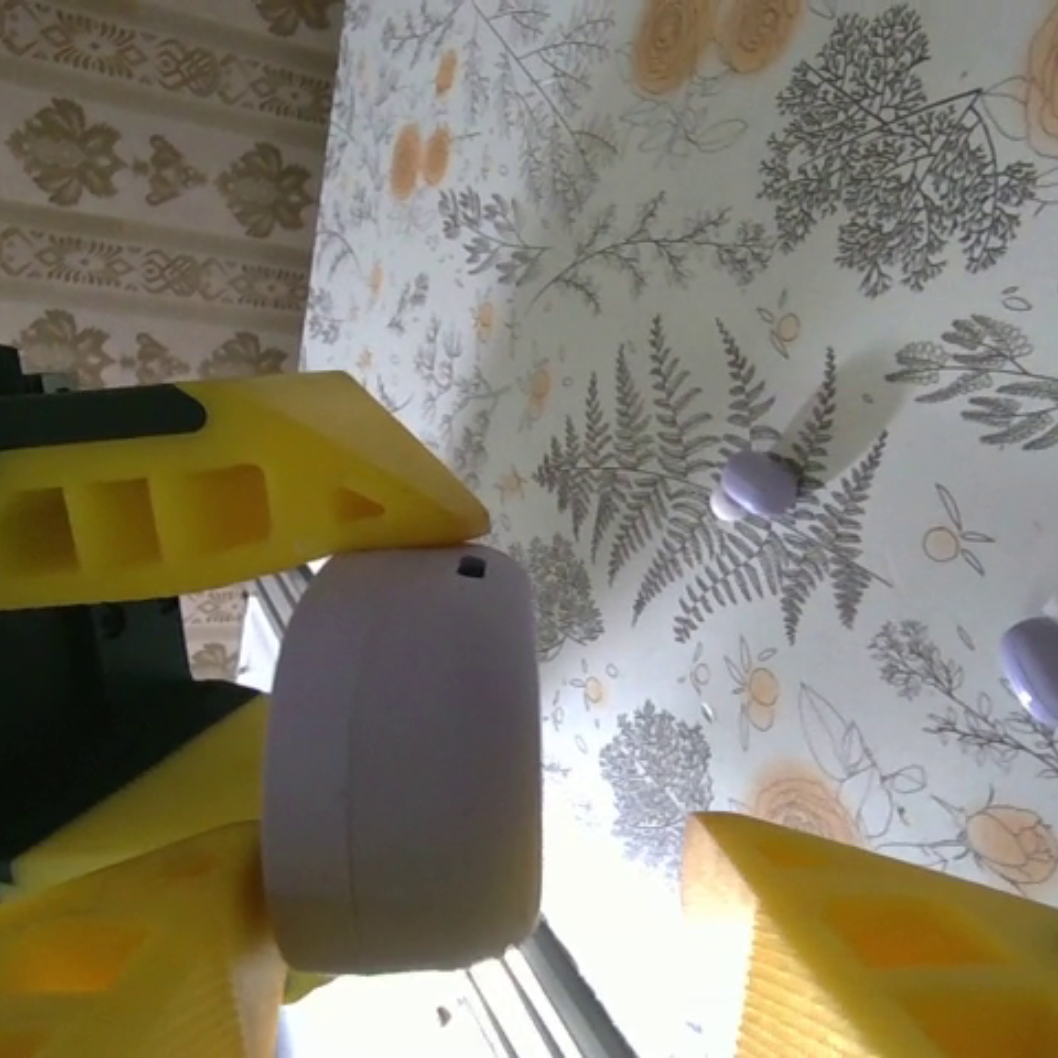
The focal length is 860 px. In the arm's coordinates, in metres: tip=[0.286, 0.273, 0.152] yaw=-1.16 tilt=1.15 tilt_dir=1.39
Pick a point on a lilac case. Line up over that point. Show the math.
Lilac case: pixel (400, 783)
Spot straight below the gripper: (489, 856)
Gap right in the image ≈ 0.009 m (measured parallel to the ground, though from here the point appears left of the landing spot)
Gap up in the image ≈ 0.010 m
Image right, in the arm's axes = (cos(yaw), sin(yaw)) = (cos(-1.16), sin(-1.16)) = (0.399, -0.917)
Image up, in the arm's axes = (-sin(yaw), cos(yaw)) = (0.917, 0.399)
Move = gap right × image right + gap up × image up = 0.009 × (0.399, -0.917) + 0.010 × (0.917, 0.399) = (0.013, -0.004) m
Goal = tip + move = (0.286, 0.273) + (0.013, -0.004) = (0.299, 0.269) m
Distance to move = √(0.013² + (-0.004)²) = 0.014 m
Already lined up (within 0.02 m)? 0.014 < 0.02, so yes
